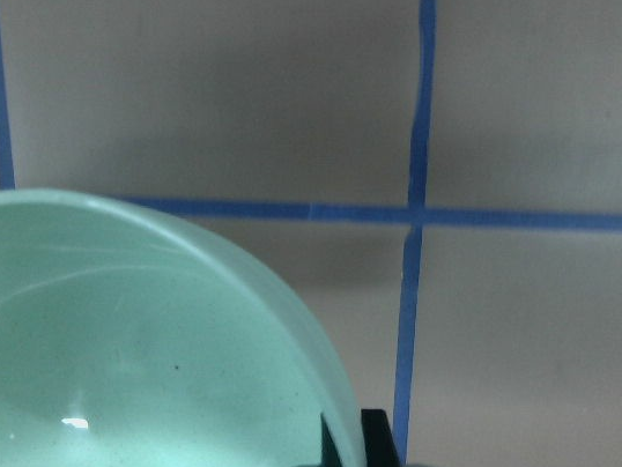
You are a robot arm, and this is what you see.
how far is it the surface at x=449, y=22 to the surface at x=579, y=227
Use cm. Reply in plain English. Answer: Looks like 13.1 cm.
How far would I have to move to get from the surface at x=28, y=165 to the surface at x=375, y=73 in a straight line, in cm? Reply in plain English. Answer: They're about 20.5 cm apart.
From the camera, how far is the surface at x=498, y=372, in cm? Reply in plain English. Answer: It's 31.4 cm away.
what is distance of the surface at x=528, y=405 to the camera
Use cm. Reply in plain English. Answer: Looks like 31.6 cm.
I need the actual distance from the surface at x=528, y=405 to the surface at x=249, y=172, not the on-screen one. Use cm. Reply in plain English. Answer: It's about 21.4 cm.
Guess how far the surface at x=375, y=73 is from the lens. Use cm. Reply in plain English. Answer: Roughly 29.1 cm from the viewpoint.
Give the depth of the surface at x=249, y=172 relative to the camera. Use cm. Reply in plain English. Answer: Approximately 30.3 cm.
